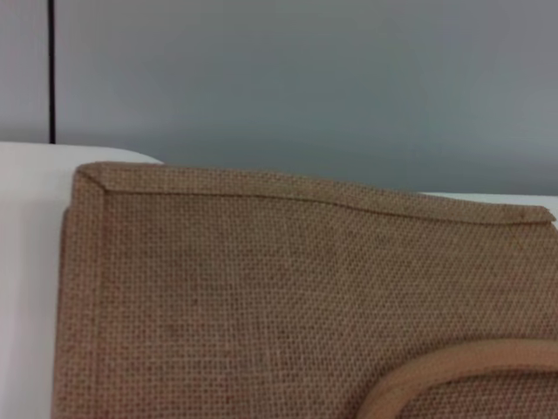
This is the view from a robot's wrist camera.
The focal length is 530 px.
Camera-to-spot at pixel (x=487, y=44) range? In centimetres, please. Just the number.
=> 28.0
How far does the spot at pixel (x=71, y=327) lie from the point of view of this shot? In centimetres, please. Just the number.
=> 19.9
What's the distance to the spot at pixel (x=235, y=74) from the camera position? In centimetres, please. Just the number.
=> 27.7
